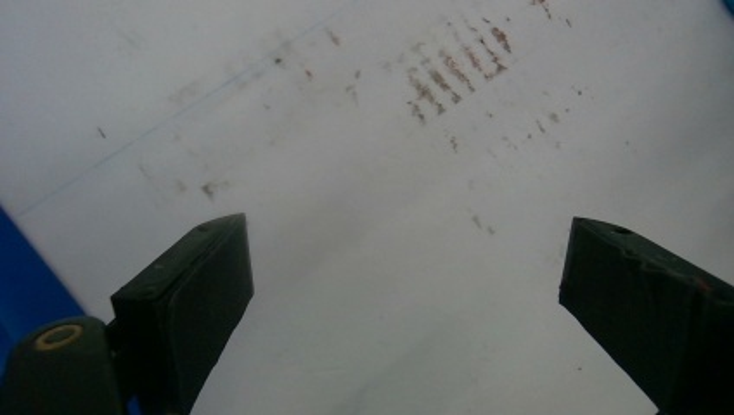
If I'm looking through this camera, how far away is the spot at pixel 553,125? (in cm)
About 21.7cm.
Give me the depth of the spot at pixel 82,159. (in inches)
The spot at pixel 82,159 sits about 7.2in away.
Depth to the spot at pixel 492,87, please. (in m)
Approximately 0.212m.
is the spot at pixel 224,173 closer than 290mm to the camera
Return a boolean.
true
